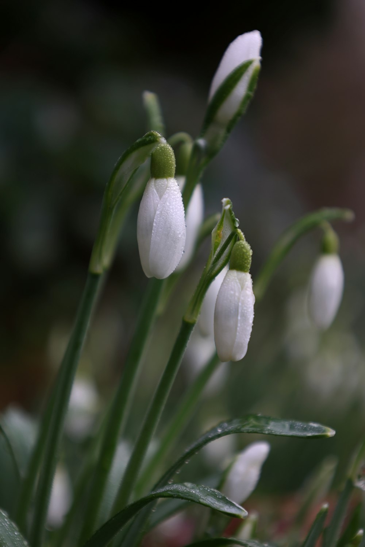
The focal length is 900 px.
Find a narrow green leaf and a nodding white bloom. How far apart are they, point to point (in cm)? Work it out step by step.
Narrow green leaf: at (249, 427), depth ~ 17.9 cm
Nodding white bloom: at (161, 217), depth ~ 17.4 cm
Gap across the image ~ 4.5 cm
Depth gap = 17.9 - 17.4 = 0.5 cm
Distance = sqrt(gap across the image**2 + depth gap**2) = sqrt(4.5**2 + 0.5**2) = 4.5 cm
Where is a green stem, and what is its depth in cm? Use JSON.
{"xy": [153, 416], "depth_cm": 18.7}
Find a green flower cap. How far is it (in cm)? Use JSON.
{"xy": [163, 162], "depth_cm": 17.4}
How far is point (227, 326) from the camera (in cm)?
17.5
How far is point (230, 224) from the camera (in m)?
0.177
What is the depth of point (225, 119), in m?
0.196
